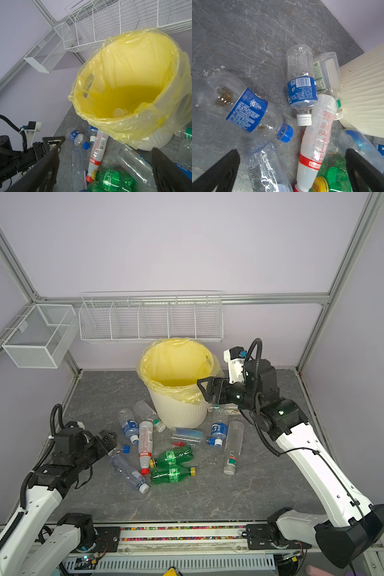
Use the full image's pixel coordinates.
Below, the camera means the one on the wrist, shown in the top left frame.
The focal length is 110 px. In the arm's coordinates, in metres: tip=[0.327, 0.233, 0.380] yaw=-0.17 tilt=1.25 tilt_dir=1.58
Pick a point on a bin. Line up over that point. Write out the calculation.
Bin: at (157, 139)
Where the gripper would land: (162, 183)
Offset right in the picture ≈ 0.031 m (measured parallel to the ground, though from here the point appears left of the landing spot)
Offset up in the picture ≈ 0.084 m
Picture right, in the arm's axes = (cos(yaw), sin(yaw)) = (cos(-0.17), sin(-0.17)) = (0.986, -0.169)
Picture up, in the arm's axes = (-sin(yaw), cos(yaw)) = (0.169, 0.986)
Move = offset right * picture right + offset up * picture up = 0.031 * (0.986, -0.169) + 0.084 * (0.169, 0.986) = (0.045, 0.078) m
New position = tip + move = (0.327, 0.233) + (0.045, 0.078) = (0.372, 0.311) m
Distance to move = sqrt(0.045^2 + 0.078^2) = 0.090 m
Already lined up (within 0.02 m)? 0.090 >= 0.02, so no
